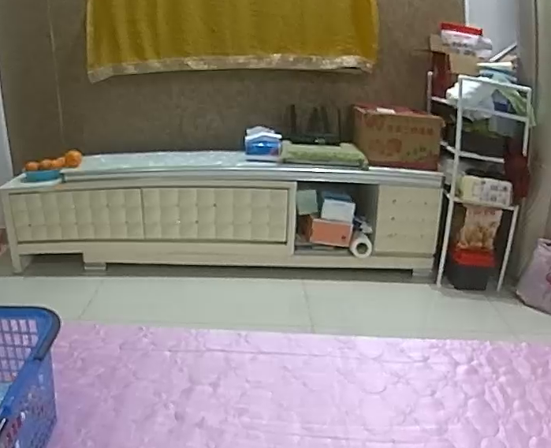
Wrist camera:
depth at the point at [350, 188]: 1.81 meters
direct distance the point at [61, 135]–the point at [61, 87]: 0.21 meters
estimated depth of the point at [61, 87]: 1.83 meters
